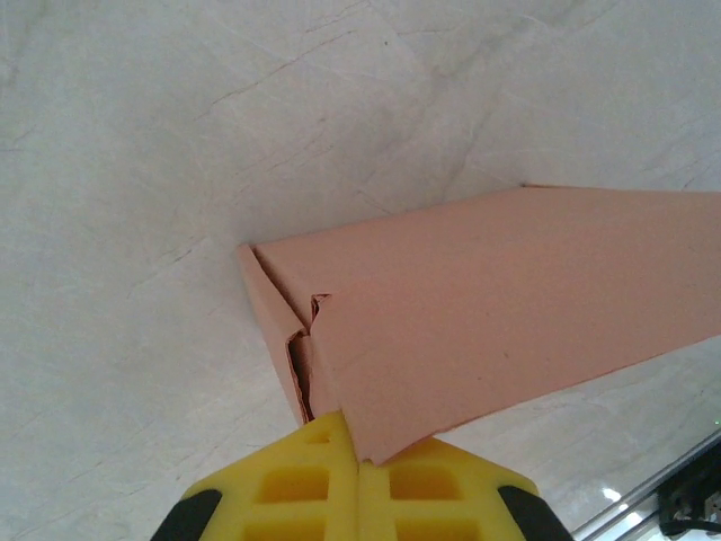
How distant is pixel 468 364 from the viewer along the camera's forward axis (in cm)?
8.7

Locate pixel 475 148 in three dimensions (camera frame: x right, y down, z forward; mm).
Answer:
(59, -60, 214)

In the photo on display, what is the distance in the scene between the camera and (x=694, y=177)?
0.28 m

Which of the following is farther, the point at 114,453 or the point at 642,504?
the point at 642,504

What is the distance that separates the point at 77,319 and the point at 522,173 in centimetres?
21.6

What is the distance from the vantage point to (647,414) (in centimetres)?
33.8

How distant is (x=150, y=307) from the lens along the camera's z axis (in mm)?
183

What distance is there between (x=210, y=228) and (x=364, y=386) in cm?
12.4

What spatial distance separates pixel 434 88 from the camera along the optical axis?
0.20 meters

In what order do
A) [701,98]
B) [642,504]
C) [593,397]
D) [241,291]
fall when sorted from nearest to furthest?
[241,291] → [701,98] → [593,397] → [642,504]

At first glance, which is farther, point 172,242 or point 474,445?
point 474,445

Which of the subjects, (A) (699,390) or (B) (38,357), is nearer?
(B) (38,357)

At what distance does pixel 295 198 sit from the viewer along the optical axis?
7.51 inches

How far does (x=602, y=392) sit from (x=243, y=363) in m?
0.25

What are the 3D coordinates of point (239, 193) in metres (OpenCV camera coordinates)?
(-0.047, -0.032, 0.182)

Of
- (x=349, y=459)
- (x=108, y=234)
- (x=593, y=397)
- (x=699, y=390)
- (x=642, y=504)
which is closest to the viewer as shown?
(x=349, y=459)

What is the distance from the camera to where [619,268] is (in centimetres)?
11.4

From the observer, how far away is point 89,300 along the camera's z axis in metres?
0.17

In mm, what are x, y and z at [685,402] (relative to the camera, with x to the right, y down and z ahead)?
(268, 106, 354)

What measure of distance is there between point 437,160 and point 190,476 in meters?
0.19

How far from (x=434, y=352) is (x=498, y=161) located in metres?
0.16

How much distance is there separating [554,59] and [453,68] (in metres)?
0.06

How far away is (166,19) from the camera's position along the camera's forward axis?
0.508 feet
